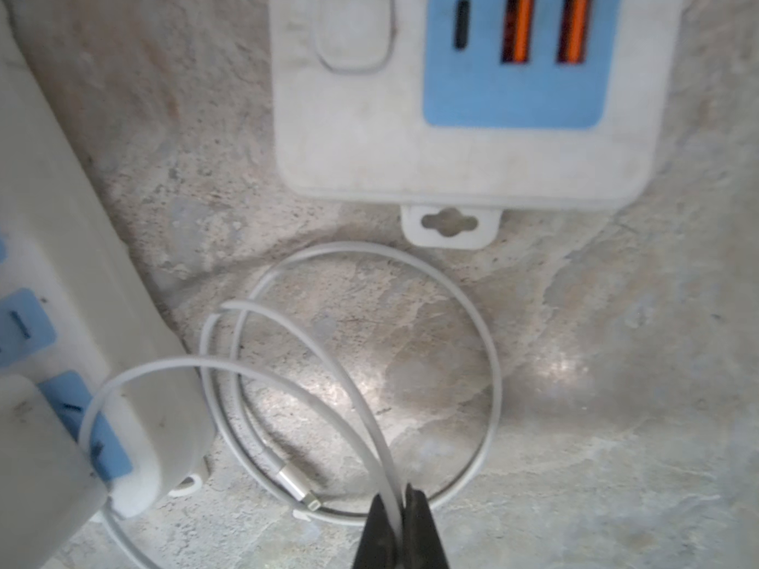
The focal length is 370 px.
[request] Do we move right or left to line up with the long power strip located at [13, 257]?
[reply] left
[request] quick one: wrist camera frame, up or down for the fingers to point at the long power strip located at [13, 257]
[reply] up
[request] how far forward along the tool axis is the long power strip located at [13, 257] relative to the finger tips
[reply] about 35 millimetres
